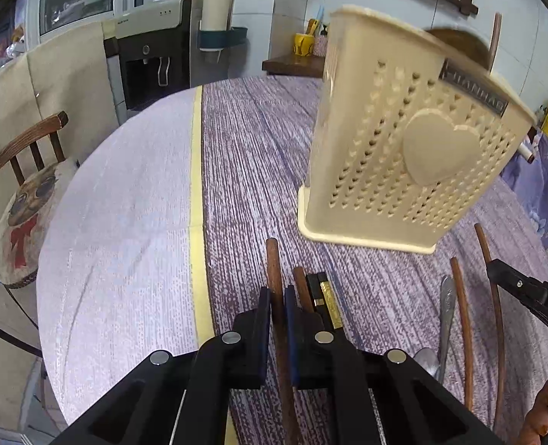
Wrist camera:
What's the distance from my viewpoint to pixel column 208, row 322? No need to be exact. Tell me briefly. Roughly 5 inches.
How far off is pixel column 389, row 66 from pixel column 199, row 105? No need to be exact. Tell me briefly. Estimated: 12 inches.
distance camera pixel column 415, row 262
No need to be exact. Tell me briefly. 7 inches, roughly.
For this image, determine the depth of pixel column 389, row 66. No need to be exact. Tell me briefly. That's 3 inches.
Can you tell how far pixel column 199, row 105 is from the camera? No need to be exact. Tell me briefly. Around 12 inches.
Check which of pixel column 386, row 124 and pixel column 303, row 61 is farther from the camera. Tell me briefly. The more distant is pixel column 303, row 61.
